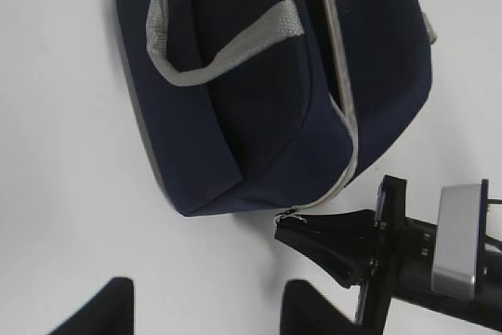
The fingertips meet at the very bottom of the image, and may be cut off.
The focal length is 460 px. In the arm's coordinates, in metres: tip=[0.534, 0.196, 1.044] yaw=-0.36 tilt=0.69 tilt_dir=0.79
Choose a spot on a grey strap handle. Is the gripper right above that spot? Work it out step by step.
Grey strap handle: at (248, 46)
Going straight down, the gripper lands at: (100, 326)
Error right in the image ≈ 0.055 m
Error up in the image ≈ 0.157 m
Image right, in the arm's axes = (cos(yaw), sin(yaw)) = (cos(-0.36), sin(-0.36)) = (0.936, -0.352)
Image up, in the arm's axes = (-sin(yaw), cos(yaw)) = (0.352, 0.936)
Move = error right × image right + error up × image up = 0.055 × (0.936, -0.352) + 0.157 × (0.352, 0.936) = (0.107, 0.128) m
New position = tip + move = (0.534, 0.196) + (0.107, 0.128) = (0.641, 0.324) m
Length of the move = √(0.107² + 0.128²) = 0.167 m
Lined up (within 0.02 m)? 0.167 ≥ 0.02, so no
